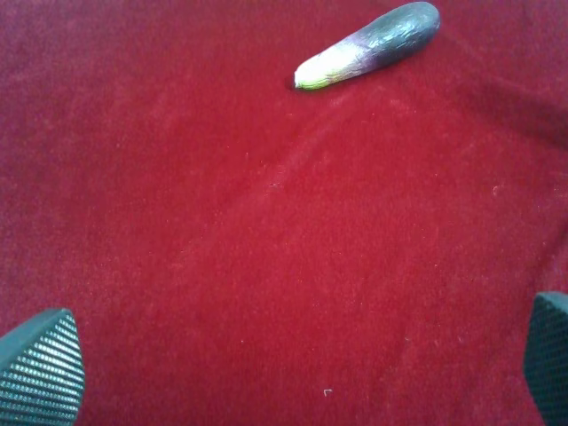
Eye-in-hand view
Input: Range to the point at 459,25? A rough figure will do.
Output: Somewhere near 553 mm.
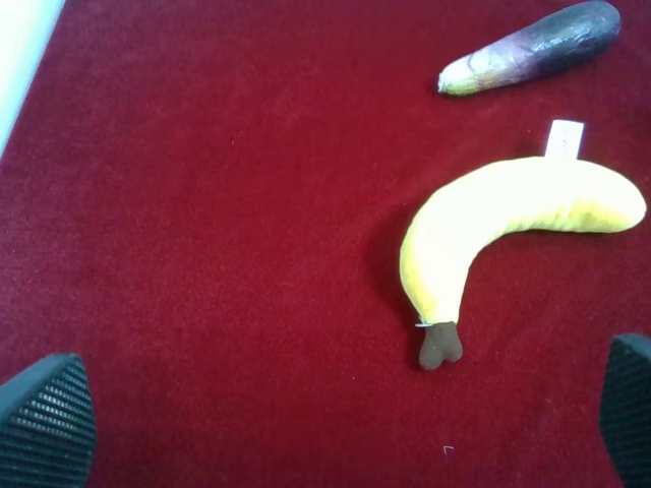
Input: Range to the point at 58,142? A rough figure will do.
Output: Somewhere near 468 mm.
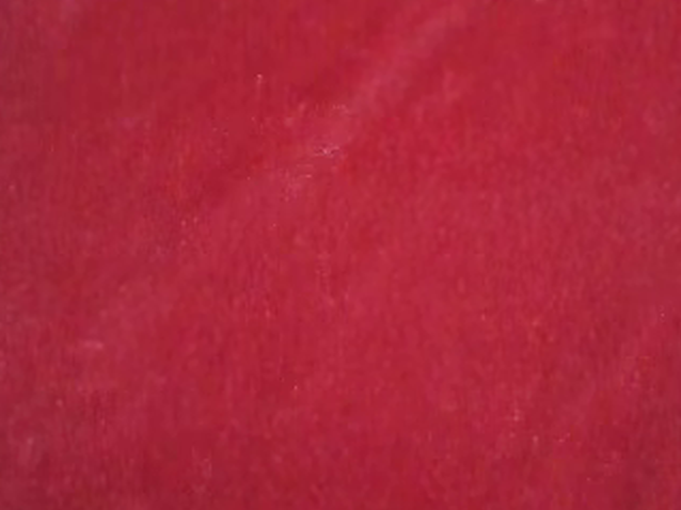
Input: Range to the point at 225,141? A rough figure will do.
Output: Somewhere near 442 mm.
